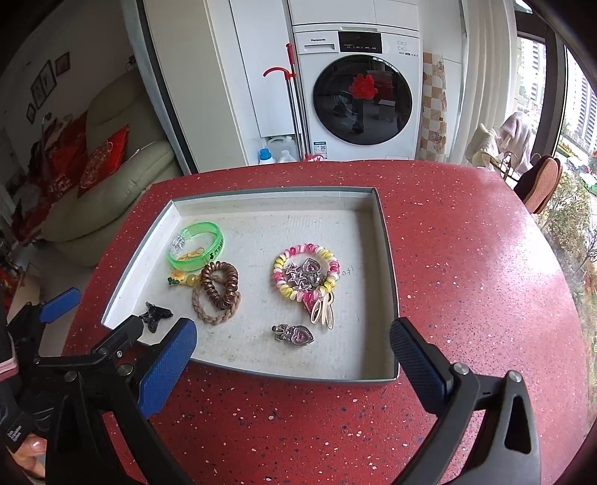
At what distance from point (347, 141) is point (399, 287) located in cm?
109.5

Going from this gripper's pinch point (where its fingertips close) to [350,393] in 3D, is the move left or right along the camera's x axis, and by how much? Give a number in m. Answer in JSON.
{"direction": "right", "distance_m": 0.045}

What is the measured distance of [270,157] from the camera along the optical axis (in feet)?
3.678

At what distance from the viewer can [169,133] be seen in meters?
0.849

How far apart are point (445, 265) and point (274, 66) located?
1.129 metres

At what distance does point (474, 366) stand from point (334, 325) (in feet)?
0.469

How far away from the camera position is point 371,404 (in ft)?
0.475

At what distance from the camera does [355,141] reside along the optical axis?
107.8 cm

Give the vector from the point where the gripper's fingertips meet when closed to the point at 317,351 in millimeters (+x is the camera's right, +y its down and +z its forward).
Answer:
(20, 44, 49)

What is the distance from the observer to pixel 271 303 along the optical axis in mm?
213

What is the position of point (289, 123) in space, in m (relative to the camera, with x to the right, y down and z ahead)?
(-0.016, -0.699, 1.083)

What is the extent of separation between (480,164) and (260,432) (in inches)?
35.35

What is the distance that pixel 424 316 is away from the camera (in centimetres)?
18.3

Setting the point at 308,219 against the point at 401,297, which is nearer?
the point at 401,297

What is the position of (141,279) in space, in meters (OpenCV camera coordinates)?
(-0.197, 0.032, 0.251)

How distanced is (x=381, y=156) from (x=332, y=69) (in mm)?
546

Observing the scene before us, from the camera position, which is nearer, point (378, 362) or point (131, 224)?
point (378, 362)

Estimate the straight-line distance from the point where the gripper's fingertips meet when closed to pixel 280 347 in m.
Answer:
0.071

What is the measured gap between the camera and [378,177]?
1.077 ft

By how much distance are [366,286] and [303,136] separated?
0.941 metres

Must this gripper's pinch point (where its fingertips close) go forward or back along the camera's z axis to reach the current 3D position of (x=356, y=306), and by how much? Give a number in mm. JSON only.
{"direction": "forward", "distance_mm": 69}

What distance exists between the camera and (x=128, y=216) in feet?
1.242

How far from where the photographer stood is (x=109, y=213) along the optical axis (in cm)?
73.0

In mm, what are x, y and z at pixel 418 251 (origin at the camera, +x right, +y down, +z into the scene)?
(141, -3, 229)

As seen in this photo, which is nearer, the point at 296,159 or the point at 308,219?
the point at 308,219

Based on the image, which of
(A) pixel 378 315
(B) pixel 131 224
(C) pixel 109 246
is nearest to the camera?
(A) pixel 378 315

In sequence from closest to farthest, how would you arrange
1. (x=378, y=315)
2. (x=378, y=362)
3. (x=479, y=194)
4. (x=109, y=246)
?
(x=378, y=362) → (x=378, y=315) → (x=479, y=194) → (x=109, y=246)
